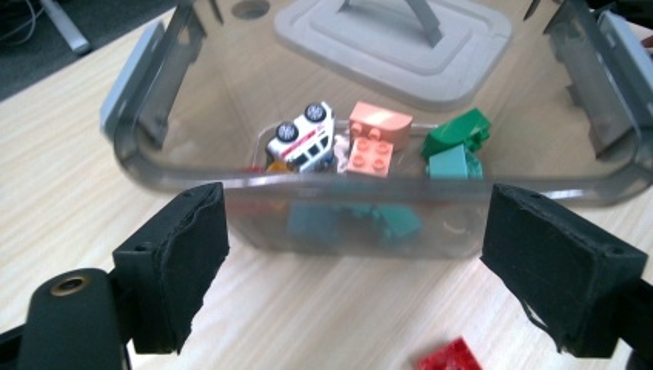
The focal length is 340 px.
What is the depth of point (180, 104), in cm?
19.6
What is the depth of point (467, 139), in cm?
26.3
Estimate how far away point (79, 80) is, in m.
0.373
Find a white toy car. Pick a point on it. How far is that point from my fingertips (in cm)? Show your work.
Where the fingertips would meet: at (354, 207), depth: about 11.4 cm
White toy car: at (301, 147), depth: about 25.5 cm
Ahead = object depth - fingertip depth = 25.5 - 11.4 = 14.1 cm
Right of the fingertips: about -2.9 cm
Down from the fingertips: about -3.6 cm
Straight-line distance = sqrt(ahead^2 + right^2 + down^2) = sqrt(14.1^2 + (-2.9)^2 + (-3.6)^2) = 14.8 cm
